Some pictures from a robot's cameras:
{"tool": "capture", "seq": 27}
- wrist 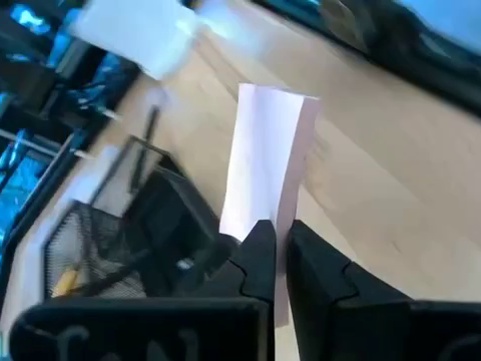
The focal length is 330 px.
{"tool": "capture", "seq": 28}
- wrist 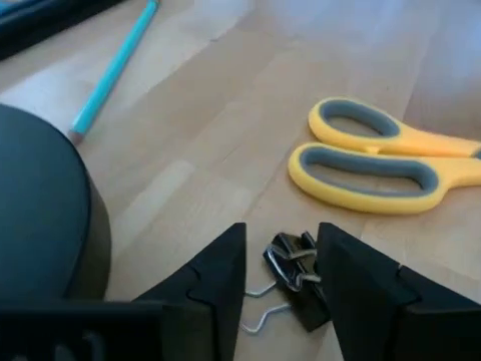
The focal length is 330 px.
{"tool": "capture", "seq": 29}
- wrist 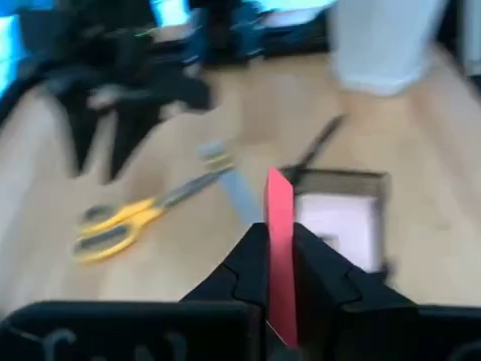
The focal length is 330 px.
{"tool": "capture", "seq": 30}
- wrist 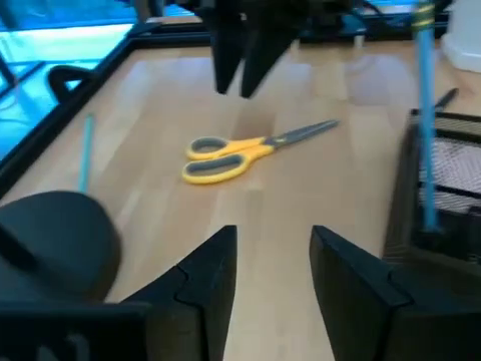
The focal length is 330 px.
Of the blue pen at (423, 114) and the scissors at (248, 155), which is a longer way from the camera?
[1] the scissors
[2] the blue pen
[1] the scissors
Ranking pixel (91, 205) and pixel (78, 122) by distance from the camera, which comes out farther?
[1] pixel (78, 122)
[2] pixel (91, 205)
[1] pixel (78, 122)
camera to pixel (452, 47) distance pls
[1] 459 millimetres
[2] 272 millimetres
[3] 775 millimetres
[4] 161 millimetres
[1] 459 millimetres
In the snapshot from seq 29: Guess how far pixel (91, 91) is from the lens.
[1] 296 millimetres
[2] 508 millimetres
[1] 296 millimetres
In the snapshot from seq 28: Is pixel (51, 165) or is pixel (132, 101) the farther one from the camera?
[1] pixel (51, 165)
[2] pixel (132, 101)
[2] pixel (132, 101)
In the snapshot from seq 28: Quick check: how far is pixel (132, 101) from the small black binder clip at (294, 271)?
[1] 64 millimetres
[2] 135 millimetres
[2] 135 millimetres
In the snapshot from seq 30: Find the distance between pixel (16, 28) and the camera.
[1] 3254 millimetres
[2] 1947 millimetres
[1] 3254 millimetres
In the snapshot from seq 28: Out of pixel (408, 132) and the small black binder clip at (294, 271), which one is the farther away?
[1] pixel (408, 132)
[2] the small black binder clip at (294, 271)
[1] pixel (408, 132)
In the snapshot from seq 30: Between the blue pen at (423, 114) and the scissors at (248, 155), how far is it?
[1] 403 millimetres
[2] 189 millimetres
[2] 189 millimetres
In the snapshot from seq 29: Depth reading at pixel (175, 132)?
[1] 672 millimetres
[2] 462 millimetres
[2] 462 millimetres
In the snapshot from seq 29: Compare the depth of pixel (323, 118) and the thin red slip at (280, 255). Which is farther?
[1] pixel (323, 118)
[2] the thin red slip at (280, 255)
[1] pixel (323, 118)
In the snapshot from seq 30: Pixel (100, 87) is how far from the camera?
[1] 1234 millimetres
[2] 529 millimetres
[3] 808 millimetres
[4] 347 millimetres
[2] 529 millimetres
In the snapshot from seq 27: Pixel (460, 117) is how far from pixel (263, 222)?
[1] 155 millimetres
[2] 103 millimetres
[1] 155 millimetres
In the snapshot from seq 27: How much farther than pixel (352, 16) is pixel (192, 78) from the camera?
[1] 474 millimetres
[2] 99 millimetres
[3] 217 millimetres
[3] 217 millimetres
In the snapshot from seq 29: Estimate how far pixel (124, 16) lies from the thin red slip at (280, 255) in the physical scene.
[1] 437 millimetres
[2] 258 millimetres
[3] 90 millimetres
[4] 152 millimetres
[2] 258 millimetres
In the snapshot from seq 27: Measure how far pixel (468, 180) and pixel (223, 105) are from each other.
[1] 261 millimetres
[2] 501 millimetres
[1] 261 millimetres
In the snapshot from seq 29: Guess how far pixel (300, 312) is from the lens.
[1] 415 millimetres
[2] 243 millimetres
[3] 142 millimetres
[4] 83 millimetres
[4] 83 millimetres
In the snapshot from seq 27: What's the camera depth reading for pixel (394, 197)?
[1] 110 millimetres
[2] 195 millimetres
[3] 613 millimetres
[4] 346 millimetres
[2] 195 millimetres
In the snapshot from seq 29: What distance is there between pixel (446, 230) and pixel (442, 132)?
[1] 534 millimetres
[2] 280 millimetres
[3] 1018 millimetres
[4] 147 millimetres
[4] 147 millimetres
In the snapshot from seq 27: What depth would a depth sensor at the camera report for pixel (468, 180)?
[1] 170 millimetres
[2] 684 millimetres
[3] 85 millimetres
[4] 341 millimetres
[1] 170 millimetres
